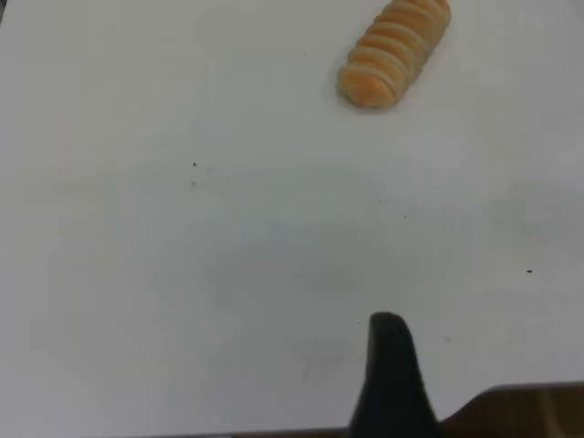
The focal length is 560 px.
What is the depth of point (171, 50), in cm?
56.5
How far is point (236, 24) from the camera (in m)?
0.580
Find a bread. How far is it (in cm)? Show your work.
Position in the image: (394, 53)
Opposite edges: (368, 28), (421, 68)
Size in pixels = sqrt((421 - 368)^2 + (68 - 28)^2) = 66 px
True size: about 6.3 cm
Distance from the camera = focal length * true size / size in pixels = 560 * 6.3 / 66 = 53.5 cm
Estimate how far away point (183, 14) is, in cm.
58.7
